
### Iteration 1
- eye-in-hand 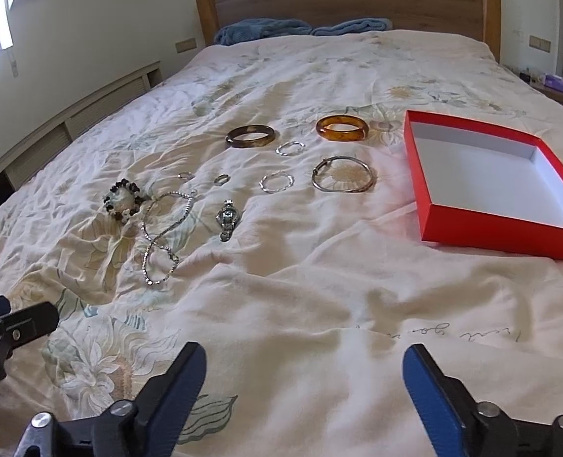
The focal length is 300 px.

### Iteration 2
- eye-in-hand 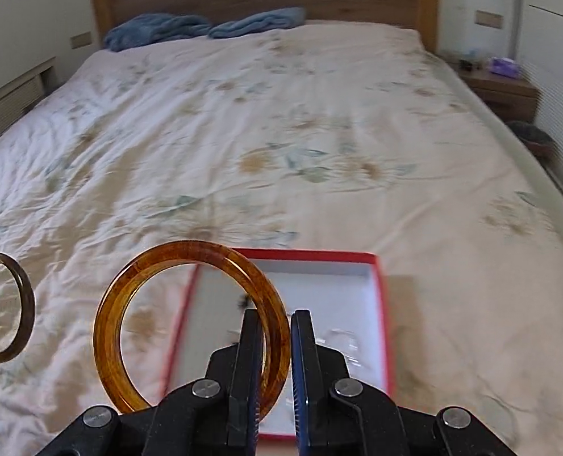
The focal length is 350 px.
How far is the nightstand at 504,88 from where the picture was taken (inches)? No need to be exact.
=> 52 inches
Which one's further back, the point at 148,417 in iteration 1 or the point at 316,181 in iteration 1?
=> the point at 316,181 in iteration 1
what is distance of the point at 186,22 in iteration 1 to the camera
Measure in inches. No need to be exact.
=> 68 inches
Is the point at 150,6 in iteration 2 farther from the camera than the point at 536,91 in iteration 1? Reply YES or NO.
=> YES
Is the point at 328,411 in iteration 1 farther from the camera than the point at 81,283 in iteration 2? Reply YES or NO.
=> NO
